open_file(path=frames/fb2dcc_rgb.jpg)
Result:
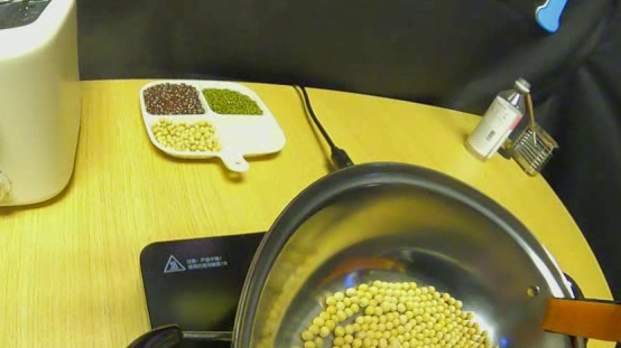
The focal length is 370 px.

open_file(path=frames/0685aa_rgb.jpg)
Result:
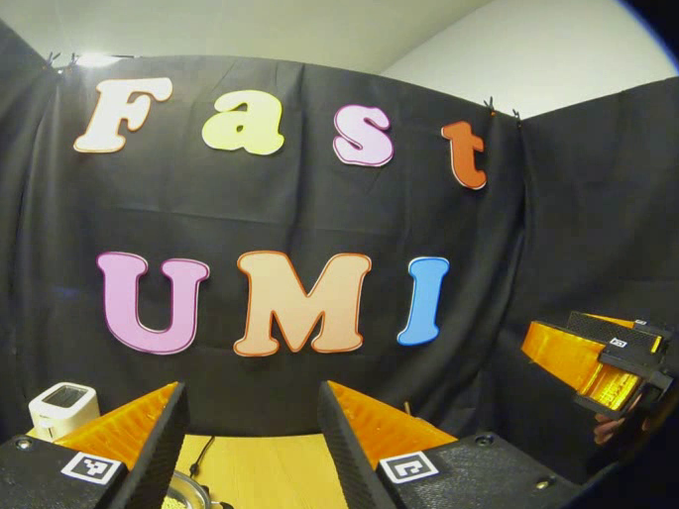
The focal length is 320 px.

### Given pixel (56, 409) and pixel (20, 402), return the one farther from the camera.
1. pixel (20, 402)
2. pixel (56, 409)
1

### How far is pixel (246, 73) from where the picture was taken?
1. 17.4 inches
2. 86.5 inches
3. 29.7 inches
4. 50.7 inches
3

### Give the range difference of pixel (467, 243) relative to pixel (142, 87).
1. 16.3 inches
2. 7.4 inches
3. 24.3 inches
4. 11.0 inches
4

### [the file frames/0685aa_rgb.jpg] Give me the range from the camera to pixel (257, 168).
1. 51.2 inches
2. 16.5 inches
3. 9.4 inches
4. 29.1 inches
4

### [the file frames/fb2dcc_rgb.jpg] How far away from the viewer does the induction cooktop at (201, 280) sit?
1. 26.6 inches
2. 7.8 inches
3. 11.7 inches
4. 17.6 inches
2

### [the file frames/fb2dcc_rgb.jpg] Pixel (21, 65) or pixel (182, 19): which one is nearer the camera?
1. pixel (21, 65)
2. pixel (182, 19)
1

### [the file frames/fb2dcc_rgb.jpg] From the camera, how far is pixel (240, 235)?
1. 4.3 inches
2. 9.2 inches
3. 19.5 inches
2

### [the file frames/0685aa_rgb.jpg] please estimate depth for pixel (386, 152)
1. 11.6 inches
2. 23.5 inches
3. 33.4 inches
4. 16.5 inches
3

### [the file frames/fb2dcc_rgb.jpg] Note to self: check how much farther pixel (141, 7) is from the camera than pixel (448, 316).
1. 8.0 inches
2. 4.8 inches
2

